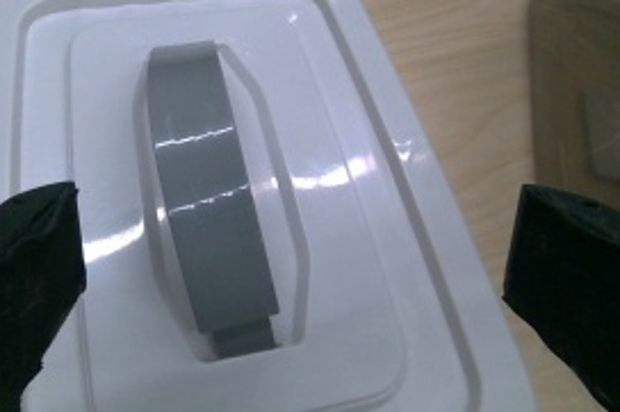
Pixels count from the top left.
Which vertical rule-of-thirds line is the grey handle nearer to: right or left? left
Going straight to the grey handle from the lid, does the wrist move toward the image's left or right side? left
